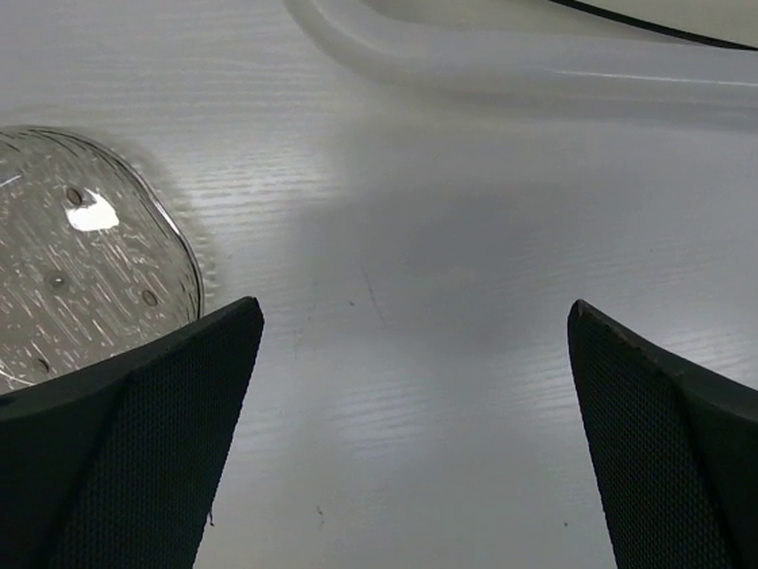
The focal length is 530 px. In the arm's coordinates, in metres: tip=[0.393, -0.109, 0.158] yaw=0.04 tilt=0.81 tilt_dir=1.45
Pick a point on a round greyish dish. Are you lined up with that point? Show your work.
Round greyish dish: at (100, 277)
Going straight down, the gripper lands at: (380, 258)
Error right in the picture ≈ -0.143 m
Error up in the picture ≈ -0.008 m
Picture right, in the arm's axes = (cos(yaw), sin(yaw)) = (cos(0.04), sin(0.04)) = (0.999, 0.040)
Picture up, in the arm's axes = (-sin(yaw), cos(yaw)) = (-0.040, 0.999)
Move = error right × picture right + error up × picture up = -0.143 × (0.999, 0.040) + (-0.008) × (-0.040, 0.999) = (-0.143, -0.014) m
Goal = tip + move = (0.393, -0.109) + (-0.143, -0.014) = (0.250, -0.123) m
Distance to move = √((-0.143)² + (-0.014)²) = 0.144 m
Lined up (within 0.02 m)? 0.144 ≥ 0.02, so no
